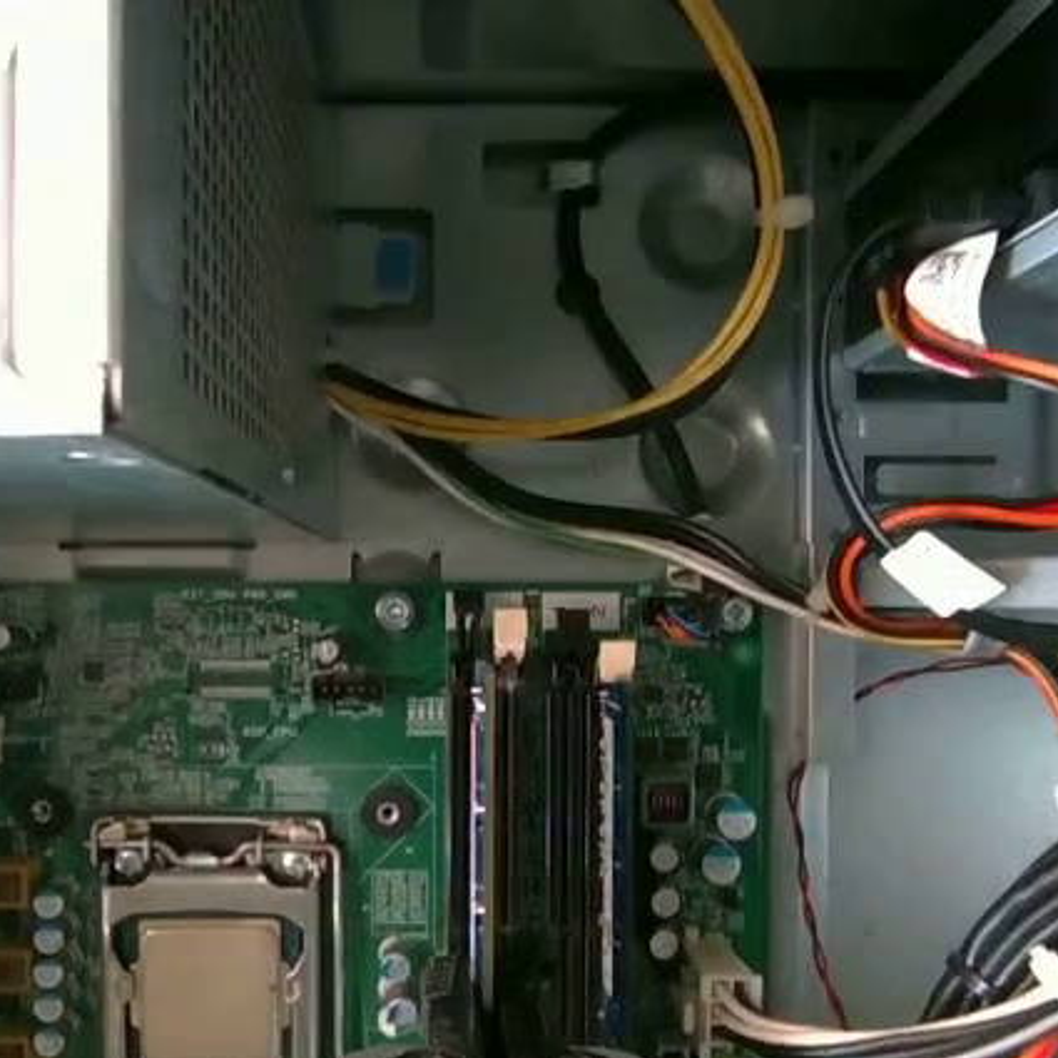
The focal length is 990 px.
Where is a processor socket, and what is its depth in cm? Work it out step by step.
Pixel: (217, 909)
Opposite edges: (103, 965), (339, 965)
Size in the image = 339 − 103 = 236 px
Real size ≈ 5.0 cm
Distance from the camera = focal length × real size / size in the image = 990 × 5.0 / 236 = 21.0 cm
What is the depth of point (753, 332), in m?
0.169
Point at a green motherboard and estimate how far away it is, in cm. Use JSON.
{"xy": [31, 857], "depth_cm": 21.1}
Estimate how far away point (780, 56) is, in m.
0.195
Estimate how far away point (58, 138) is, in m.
0.069
